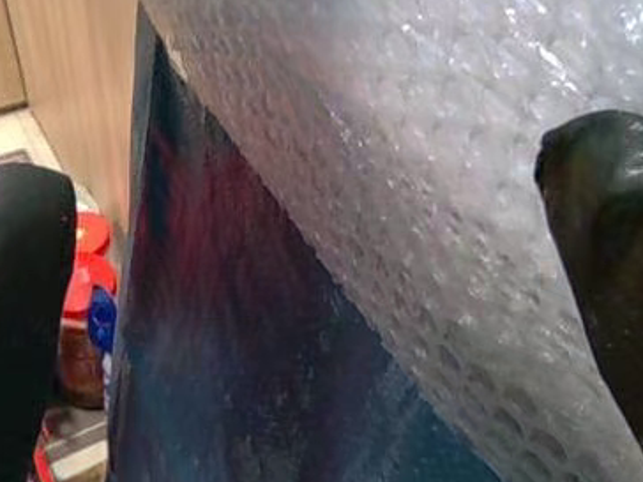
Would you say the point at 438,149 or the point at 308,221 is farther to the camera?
the point at 308,221

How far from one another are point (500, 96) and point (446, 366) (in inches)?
2.50

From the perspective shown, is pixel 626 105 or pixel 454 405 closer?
pixel 626 105

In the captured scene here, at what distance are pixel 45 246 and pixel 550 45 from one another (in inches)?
2.89

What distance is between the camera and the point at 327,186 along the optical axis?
176 mm

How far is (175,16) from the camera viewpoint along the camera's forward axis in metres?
0.23

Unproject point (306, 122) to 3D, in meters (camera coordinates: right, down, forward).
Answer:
(-0.004, -0.030, 0.178)

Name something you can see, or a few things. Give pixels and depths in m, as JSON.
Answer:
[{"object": "bubble wrap", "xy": [401, 73], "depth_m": 0.128}]

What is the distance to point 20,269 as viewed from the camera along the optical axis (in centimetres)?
7.0

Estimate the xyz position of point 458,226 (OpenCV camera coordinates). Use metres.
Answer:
(0.025, -0.003, 0.133)

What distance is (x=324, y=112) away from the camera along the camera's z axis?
16.6cm

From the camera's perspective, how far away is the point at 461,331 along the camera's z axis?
0.476ft

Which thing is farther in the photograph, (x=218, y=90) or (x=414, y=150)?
(x=218, y=90)

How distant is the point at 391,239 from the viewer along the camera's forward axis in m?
0.16

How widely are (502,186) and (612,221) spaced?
0.124 ft

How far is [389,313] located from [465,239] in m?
0.04

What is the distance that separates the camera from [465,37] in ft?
0.38

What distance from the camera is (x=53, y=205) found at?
0.276 feet
